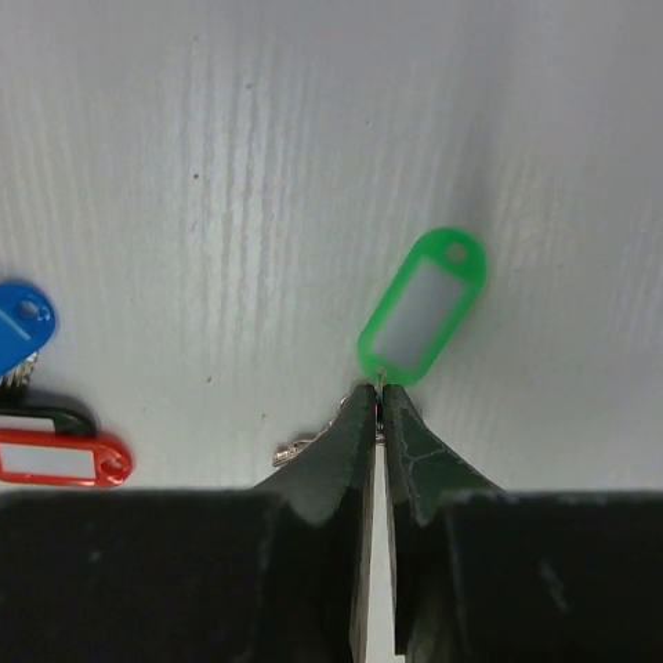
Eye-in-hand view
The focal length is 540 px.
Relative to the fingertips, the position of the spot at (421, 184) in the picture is higher.
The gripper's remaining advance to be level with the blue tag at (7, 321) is 2 centimeters.
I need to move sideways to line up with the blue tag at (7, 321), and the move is 11 centimeters left.
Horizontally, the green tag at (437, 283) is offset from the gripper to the right.
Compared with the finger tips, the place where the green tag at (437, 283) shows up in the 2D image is higher.
